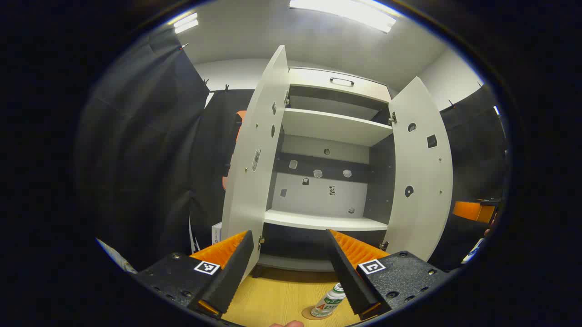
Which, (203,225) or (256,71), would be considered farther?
(256,71)

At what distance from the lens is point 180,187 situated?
774mm

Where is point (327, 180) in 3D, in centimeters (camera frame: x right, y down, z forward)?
(19.5, 8.8, 73.0)

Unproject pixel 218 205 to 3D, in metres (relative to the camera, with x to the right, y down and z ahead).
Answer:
(-0.536, 0.338, 0.951)

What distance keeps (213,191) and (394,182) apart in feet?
3.646

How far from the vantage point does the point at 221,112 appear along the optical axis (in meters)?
1.041

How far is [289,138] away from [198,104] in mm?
842

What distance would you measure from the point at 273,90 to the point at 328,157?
52.5cm

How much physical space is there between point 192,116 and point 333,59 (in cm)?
196.8

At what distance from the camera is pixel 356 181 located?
0.719m

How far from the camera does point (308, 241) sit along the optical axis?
2.064 feet

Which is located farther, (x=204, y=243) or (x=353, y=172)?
(x=204, y=243)

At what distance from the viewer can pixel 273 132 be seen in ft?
1.328

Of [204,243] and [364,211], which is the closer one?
[364,211]

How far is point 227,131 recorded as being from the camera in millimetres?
1010

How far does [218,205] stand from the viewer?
0.951m

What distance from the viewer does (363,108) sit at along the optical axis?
0.610m

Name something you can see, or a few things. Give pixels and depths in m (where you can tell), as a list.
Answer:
- wooden tabletop (277, 295)
- white cabinet (327, 127): 0.621 m
- small white bottle (329, 301)
- handle (340, 81): 0.529 m
